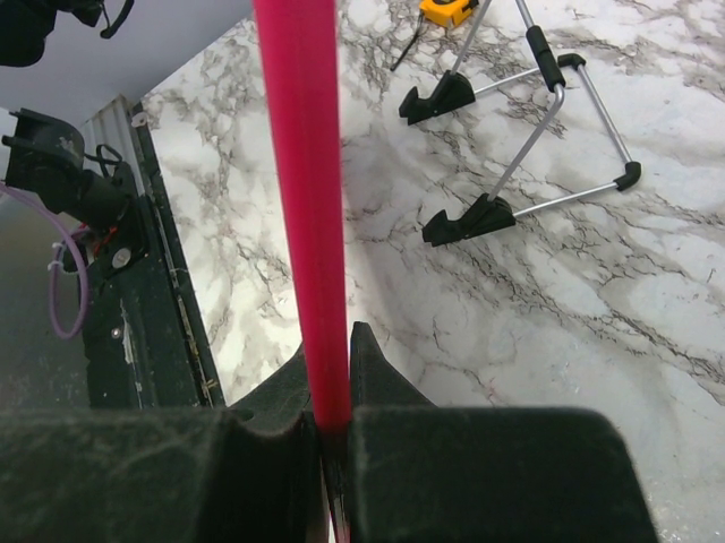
Seen from the camera, the surface at 667,147 lies at a depth of 34 cm.
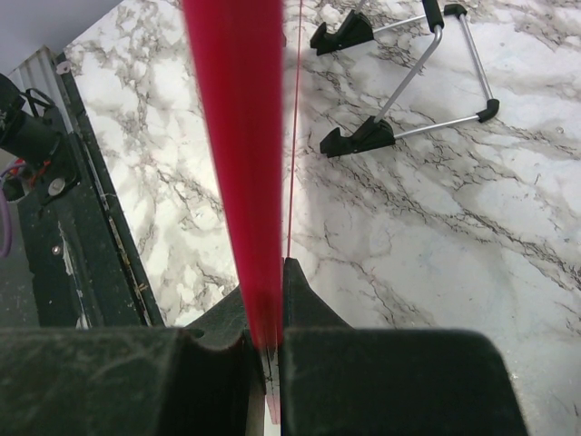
Seen from the camera, the surface at 443,62 lies at a depth of 37 cm.
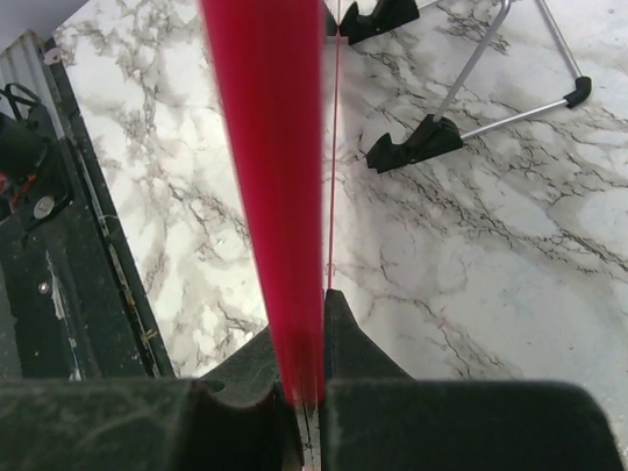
Seen from the camera, the surface at 180,319 lies at a depth of 40 cm.
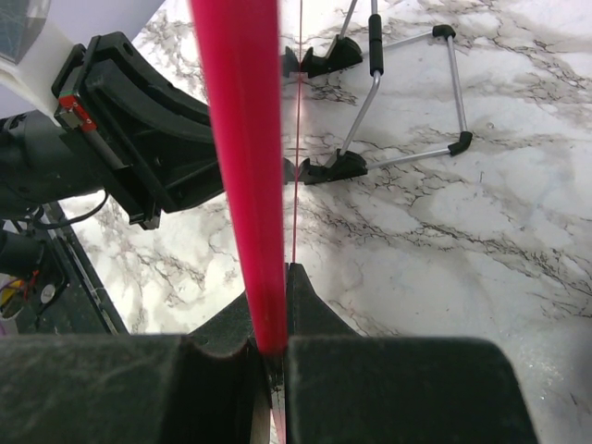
Seen from the camera, the surface at 529,255 lies at a depth of 28 cm.
